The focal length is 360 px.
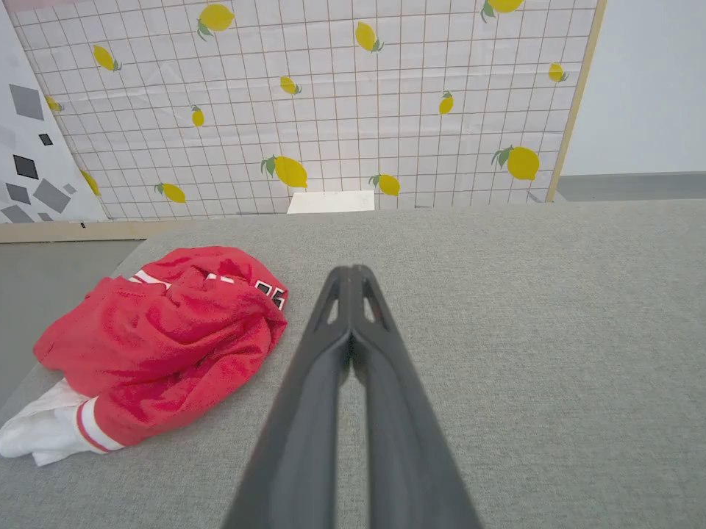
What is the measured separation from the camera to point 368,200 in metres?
0.922

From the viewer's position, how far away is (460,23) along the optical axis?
715mm

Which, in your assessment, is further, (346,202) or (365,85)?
(346,202)

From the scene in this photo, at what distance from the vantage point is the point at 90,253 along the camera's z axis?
41.58 inches

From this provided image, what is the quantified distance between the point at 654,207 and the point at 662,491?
0.358 meters

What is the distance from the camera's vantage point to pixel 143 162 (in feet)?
2.997

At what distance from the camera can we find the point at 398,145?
0.879m

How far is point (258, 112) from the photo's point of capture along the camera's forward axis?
830mm

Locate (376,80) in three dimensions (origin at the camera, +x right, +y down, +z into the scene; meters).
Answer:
(0.052, -0.412, 0.784)

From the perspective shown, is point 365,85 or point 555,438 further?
point 365,85

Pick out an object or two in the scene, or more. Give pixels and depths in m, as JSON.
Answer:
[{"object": "shirt", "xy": [168, 338], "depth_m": 0.225}]

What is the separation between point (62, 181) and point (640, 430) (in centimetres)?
128.3

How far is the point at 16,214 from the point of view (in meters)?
1.034

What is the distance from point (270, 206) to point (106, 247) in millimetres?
558

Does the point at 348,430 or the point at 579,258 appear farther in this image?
the point at 579,258

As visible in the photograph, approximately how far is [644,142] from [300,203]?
102.4 centimetres

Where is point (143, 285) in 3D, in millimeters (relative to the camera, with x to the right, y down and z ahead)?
(-167, 17, 277)

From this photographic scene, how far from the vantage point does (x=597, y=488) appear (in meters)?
0.193
